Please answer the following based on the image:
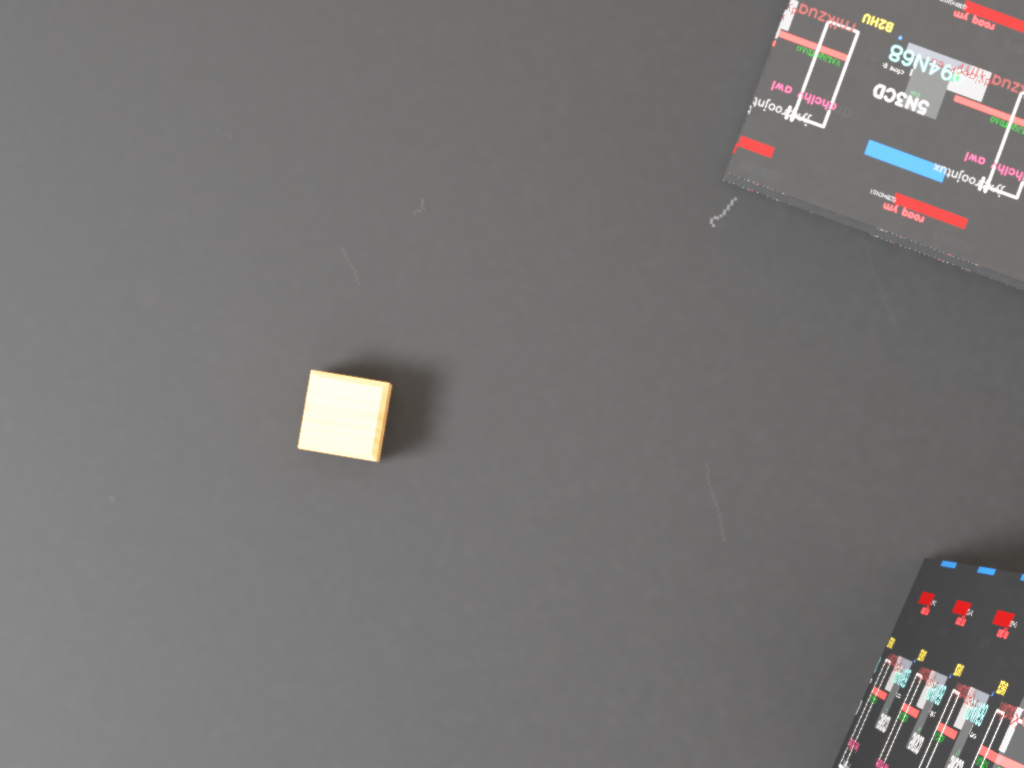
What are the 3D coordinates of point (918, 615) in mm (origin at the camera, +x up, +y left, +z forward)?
(-58, -101, 765)

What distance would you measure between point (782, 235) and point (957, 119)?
5.5 centimetres

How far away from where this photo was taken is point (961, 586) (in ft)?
2.358

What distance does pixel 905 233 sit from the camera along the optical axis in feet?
2.573

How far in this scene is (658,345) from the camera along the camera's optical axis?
80.2cm

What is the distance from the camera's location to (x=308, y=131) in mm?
804

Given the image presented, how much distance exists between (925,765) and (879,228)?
0.174m

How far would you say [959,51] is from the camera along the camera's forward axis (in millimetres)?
786

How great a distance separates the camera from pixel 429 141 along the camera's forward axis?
2.636 ft

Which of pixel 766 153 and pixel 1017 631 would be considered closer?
pixel 1017 631

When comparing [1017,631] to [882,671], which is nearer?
[1017,631]

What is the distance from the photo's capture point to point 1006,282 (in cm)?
80.1

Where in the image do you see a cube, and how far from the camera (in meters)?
(345, 415), 0.781 meters

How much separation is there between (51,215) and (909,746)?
26.9 centimetres

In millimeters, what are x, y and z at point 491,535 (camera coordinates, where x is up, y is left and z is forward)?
(-40, 5, 800)

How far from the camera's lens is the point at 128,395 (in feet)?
2.629

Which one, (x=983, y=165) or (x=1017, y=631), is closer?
(x=1017, y=631)

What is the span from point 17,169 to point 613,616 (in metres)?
0.195
